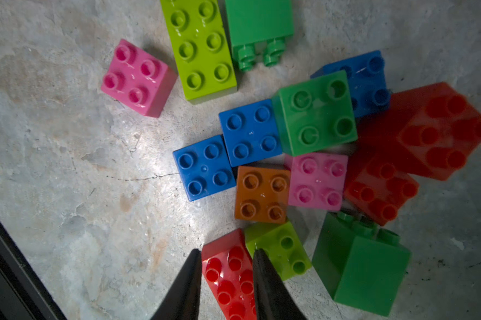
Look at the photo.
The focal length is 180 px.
Q: How far are you from the single pink brick at pixel (138, 77)? Measure from the fingertips. Use centimeters.
A: Roughly 10.6 cm
Q: Would you say the lime oblong brick at pixel (199, 46) is left or right of the gripper?
A: Left
Q: How far should the fingers shift up or down, in the wrist frame, to be in line with the lime oblong brick at pixel (199, 46)? Use centimeters.
A: Up: 9.2 cm
Q: How far to the side of the end effector does the red oblong brick at pixel (228, 275) lie? Use centimeters.
A: Right: 0.3 cm
Q: Along the gripper's pointing direction, how far is the fingertip plane from the lime oblong brick at pixel (199, 46)? Use centimeters.
A: Roughly 5.4 cm
Q: How far forward of the tool tip is the red oblong brick at pixel (228, 275), along the tool axis? Use centimeters.
A: Roughly 1.2 cm
